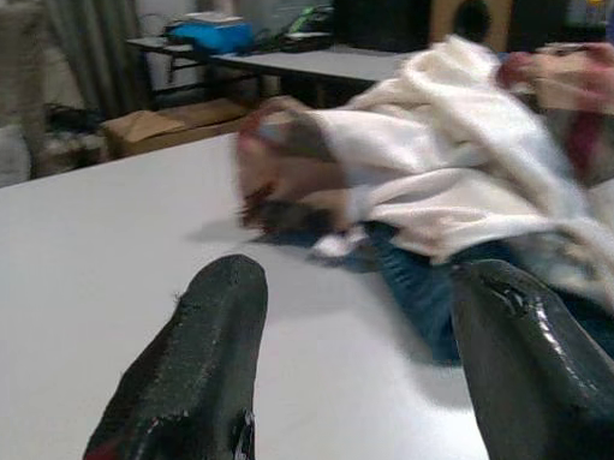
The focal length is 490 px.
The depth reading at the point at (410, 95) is 390 mm.
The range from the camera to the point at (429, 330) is 259 mm.
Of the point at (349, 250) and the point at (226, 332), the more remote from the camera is the point at (349, 250).
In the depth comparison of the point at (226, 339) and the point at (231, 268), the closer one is the point at (226, 339).
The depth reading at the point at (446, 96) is 348 mm.
